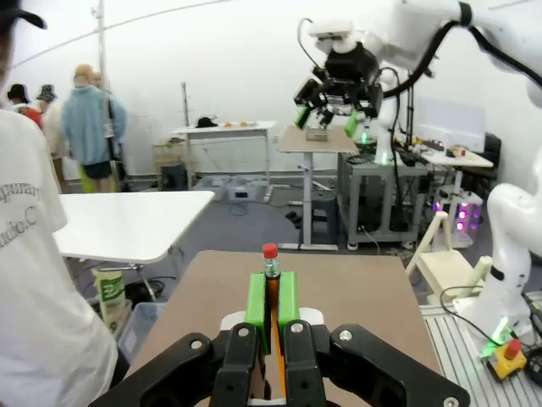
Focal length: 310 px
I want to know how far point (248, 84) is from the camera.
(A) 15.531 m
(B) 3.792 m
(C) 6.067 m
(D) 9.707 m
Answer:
B
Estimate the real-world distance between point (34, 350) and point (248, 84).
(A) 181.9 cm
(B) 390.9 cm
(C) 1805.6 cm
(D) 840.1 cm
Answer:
B
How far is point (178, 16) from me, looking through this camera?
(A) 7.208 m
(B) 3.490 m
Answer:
B
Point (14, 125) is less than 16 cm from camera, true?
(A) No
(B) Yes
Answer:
A
